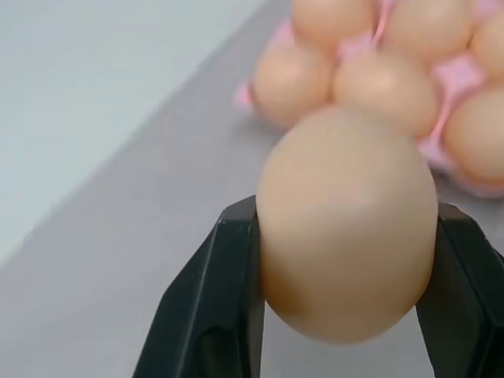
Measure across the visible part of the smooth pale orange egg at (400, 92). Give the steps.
Actual span ~ 4.2 cm
Edge pixels: (341, 65), (439, 110)
Span in the image = sqrt((439 - 341)**2 + (110 - 65)**2) = 108 px
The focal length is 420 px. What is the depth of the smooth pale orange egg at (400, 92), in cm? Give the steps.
Distance from the camera = focal length * actual span / span in the image = 420 * 4.2 / 108 = 16.3 cm
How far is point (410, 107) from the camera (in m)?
0.152
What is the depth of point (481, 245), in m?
0.073
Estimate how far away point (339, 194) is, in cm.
7.3
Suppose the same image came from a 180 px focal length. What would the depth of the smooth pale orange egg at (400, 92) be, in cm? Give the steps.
Distance from the camera = focal length * actual span / span in the image = 180 * 4.2 / 108 = 7.0 cm
